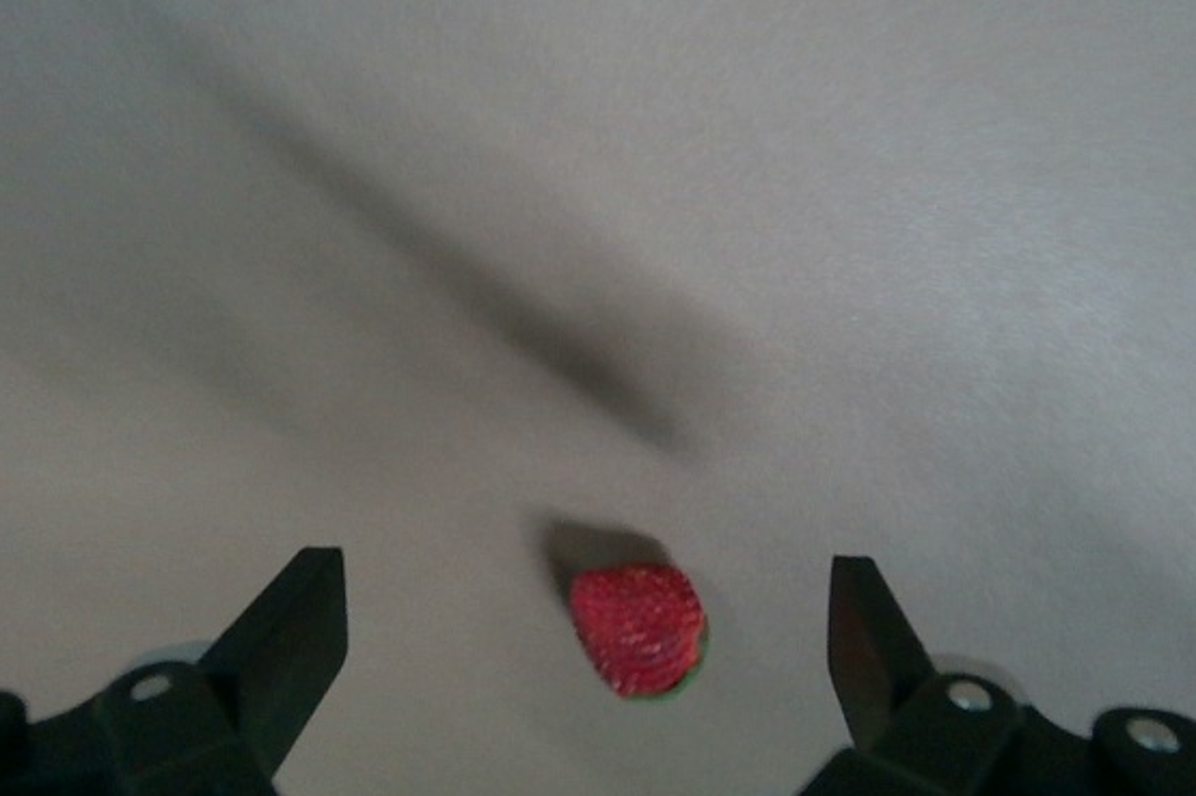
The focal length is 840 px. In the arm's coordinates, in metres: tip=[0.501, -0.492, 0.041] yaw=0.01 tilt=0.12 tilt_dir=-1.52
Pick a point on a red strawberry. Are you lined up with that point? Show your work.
Red strawberry: at (637, 613)
Where the gripper would land: (599, 498)
Gap right in the picture ~ 0.009 m
Gap up in the picture ~ -0.026 m
Picture right, in the arm's axes = (cos(yaw), sin(yaw)) = (cos(0.01), sin(0.01)) = (1.000, 0.010)
Picture up, in the arm's axes = (-sin(yaw), cos(yaw)) = (-0.010, 1.000)
Move = gap right * picture right + gap up * picture up = 0.009 * (1.000, 0.010) + (-0.026) * (-0.010, 1.000) = (0.009, -0.026) m
Goal = tip + move = (0.501, -0.492) + (0.009, -0.026) = (0.510, -0.518) m
Length of the move = sqrt(0.009**2 + (-0.026)**2) = 0.028 m
Lined up (within 0.02 m)? 0.028 >= 0.02, so no
